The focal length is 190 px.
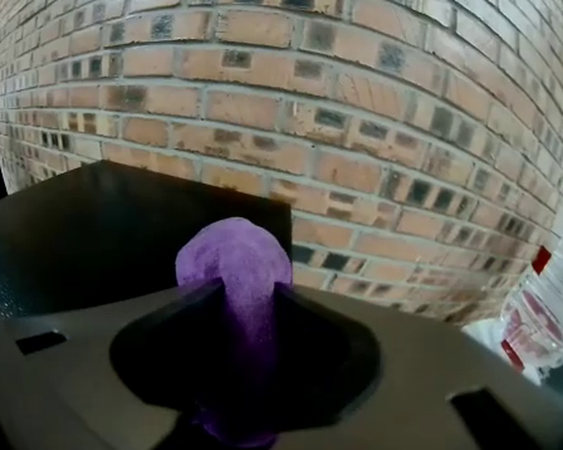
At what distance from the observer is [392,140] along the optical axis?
26.2 cm

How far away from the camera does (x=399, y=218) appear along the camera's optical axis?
33.8 centimetres

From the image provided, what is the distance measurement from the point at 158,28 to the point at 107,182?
0.903ft

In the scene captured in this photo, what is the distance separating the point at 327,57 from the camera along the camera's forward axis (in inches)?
7.87

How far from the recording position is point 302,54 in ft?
0.65

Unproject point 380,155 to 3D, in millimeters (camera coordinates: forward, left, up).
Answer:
(276, -159, 103)

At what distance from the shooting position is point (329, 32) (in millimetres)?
179

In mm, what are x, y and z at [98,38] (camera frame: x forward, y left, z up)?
(140, 339, 345)

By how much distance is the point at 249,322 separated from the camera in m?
0.10

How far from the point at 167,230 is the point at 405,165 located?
36.3cm

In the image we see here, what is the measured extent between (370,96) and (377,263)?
12.63 inches

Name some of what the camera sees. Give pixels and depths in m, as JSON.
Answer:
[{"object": "purple cloth", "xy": [233, 262], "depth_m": 0.106}]

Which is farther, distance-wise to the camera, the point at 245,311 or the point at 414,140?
the point at 414,140

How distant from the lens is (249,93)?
229mm

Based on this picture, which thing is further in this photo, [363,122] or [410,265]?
[410,265]

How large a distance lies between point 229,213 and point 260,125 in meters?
0.14

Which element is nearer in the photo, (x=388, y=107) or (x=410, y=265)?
(x=388, y=107)

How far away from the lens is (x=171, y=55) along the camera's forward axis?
0.616 feet
